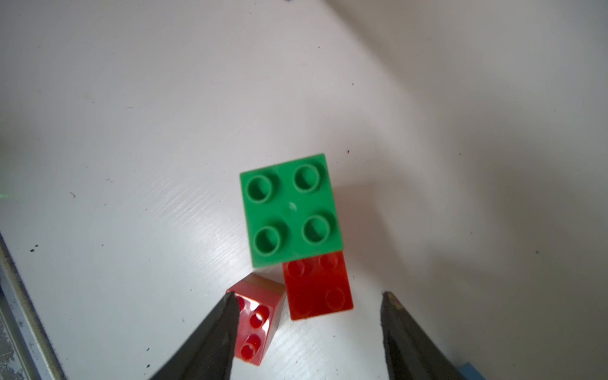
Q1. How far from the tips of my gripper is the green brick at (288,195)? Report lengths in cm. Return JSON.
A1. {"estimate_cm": 5.2}

